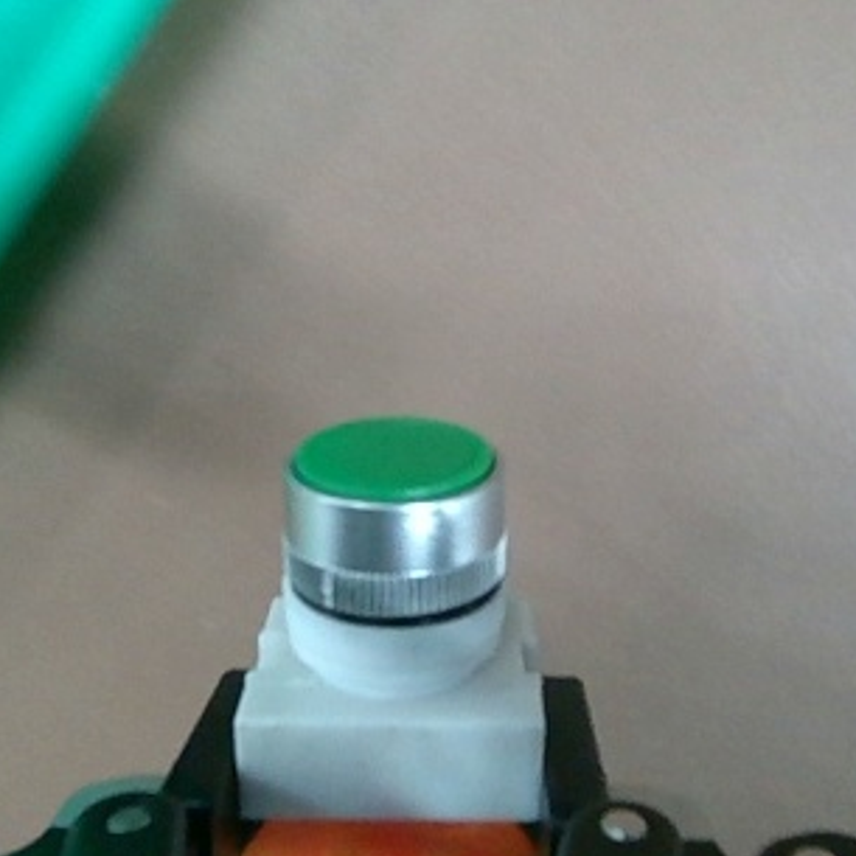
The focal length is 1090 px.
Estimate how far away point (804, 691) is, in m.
0.27
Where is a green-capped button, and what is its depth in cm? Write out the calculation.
Pixel: (383, 456)
Endpoints: (293, 460), (495, 460)
Apparent size = 495 - 293 = 202 px
Actual size ≈ 2.5 cm
Distance from the camera = focal length * actual size / apparent size = 1090 * 2.5 / 202 = 13.5 cm
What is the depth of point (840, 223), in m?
0.25
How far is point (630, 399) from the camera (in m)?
0.26
